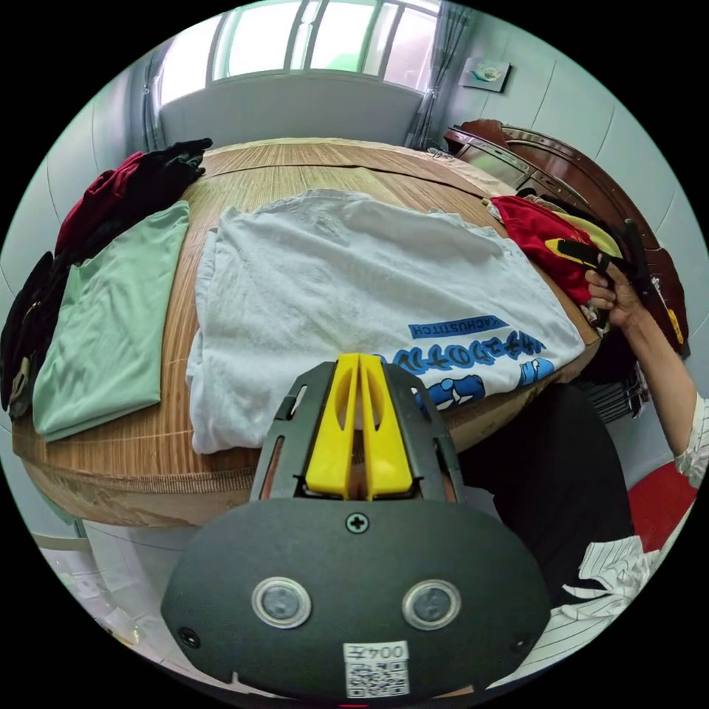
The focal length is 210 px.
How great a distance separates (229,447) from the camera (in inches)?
5.90

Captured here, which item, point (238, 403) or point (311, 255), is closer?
point (238, 403)

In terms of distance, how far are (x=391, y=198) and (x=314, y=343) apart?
518 mm

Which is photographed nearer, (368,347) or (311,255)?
(368,347)

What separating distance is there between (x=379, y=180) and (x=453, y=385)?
2.321ft

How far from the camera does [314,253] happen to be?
265mm

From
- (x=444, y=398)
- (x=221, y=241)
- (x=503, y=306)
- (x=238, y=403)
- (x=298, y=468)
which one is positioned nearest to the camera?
(x=298, y=468)

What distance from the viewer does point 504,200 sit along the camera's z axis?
1.729 feet

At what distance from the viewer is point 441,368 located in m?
0.219

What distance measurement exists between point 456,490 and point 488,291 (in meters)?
0.360

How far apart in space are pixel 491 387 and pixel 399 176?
33.51 inches

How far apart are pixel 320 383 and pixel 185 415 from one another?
16.7 cm

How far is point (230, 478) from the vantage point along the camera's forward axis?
14.3 cm

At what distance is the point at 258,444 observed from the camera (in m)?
0.150

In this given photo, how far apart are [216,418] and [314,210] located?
1.112 feet

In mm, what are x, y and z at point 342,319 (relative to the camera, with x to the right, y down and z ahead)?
(-16, -46, 226)

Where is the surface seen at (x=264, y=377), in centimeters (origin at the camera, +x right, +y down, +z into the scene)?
(-8.1, 1.4, 17.3)

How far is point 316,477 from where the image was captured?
62 mm

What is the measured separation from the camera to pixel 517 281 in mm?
339

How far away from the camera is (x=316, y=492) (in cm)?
6.1

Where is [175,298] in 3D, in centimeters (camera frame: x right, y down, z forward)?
(-25.3, -8.7, 21.8)

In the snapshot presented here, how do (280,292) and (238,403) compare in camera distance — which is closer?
(238,403)

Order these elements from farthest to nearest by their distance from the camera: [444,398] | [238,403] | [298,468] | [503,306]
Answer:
[503,306] > [444,398] > [238,403] > [298,468]
